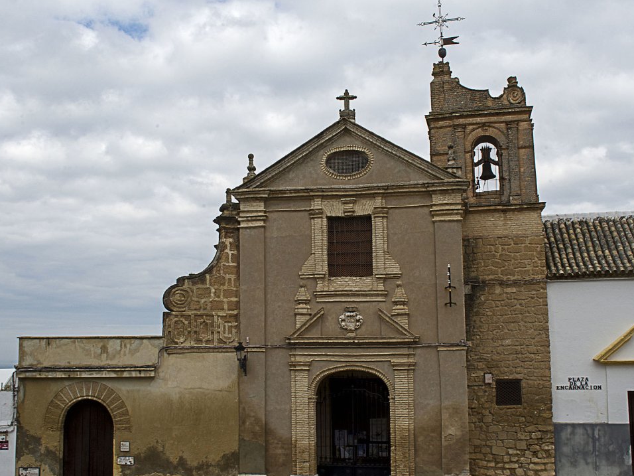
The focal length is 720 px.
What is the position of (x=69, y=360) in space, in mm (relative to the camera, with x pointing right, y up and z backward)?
(-5742, -2844, -16656)

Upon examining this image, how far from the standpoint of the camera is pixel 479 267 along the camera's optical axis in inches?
714

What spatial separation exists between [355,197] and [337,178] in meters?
0.61

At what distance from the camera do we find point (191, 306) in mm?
16811

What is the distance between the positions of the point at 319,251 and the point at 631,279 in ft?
25.2

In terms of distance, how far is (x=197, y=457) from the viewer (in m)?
16.2

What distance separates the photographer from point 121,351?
16659 mm

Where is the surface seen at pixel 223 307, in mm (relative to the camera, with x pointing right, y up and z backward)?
(-2192, -1627, -16849)

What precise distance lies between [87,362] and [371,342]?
6.57 meters

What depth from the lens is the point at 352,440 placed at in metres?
17.0

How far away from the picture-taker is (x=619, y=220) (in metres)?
19.8

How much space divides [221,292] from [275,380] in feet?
7.86

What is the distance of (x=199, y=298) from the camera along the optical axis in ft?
55.3

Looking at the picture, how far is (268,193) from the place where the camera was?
16940 mm

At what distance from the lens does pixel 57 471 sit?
1627cm

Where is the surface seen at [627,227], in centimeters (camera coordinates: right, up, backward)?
(827, 28, -1939)

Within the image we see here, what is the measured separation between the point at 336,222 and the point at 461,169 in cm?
428

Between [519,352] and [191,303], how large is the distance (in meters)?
8.03
